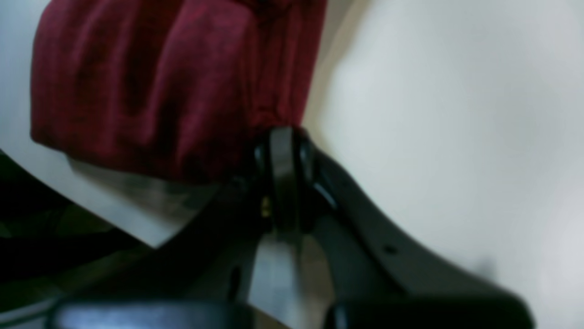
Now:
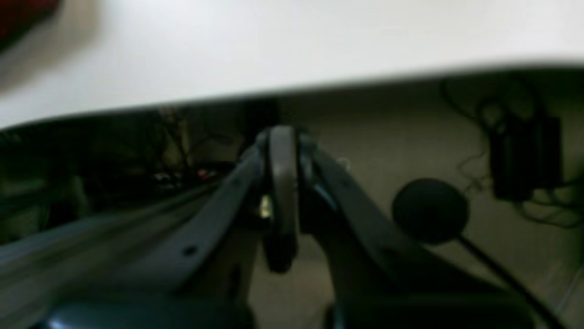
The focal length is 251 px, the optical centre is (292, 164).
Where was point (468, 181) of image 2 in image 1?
out of view
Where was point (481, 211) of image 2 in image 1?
out of view
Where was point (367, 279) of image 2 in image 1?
on the gripper
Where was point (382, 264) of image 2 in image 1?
on the gripper
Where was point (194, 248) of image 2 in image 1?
on the gripper
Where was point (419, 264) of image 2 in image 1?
on the gripper
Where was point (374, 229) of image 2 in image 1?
on the gripper
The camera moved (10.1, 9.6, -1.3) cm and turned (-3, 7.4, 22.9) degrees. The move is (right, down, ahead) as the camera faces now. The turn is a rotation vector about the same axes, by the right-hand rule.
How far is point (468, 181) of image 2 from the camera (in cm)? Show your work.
Match in image 1: out of view, so can't triangulate
Depth ~ 61.9 cm
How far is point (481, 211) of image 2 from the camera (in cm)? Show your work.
Match in image 1: out of view, so can't triangulate
Depth ~ 62.2 cm
